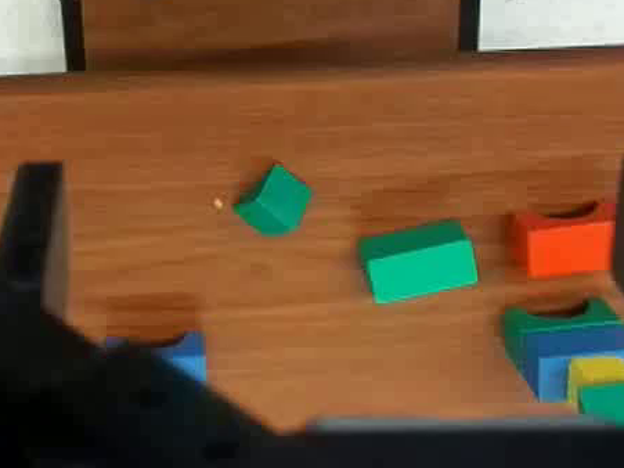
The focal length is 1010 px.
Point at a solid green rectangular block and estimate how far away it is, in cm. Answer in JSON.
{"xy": [415, 259], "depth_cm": 59.0}
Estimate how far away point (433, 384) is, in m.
0.63
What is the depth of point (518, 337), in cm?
60.4
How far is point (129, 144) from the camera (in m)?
0.59
